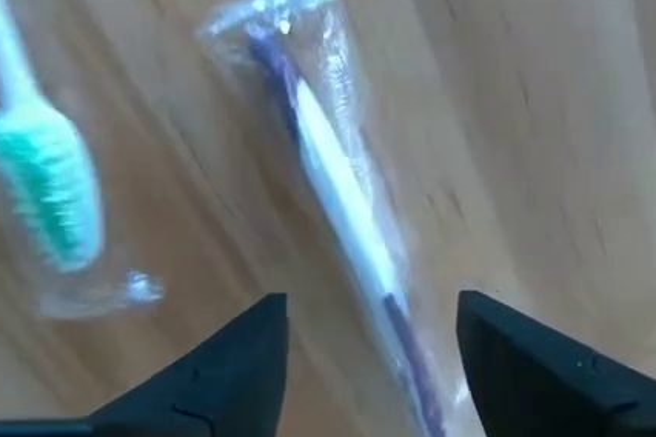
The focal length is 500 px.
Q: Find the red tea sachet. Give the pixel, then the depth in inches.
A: red tea sachet not found
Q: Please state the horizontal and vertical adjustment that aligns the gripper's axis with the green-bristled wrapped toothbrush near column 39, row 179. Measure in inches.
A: left: 2.6, then up: 1.2
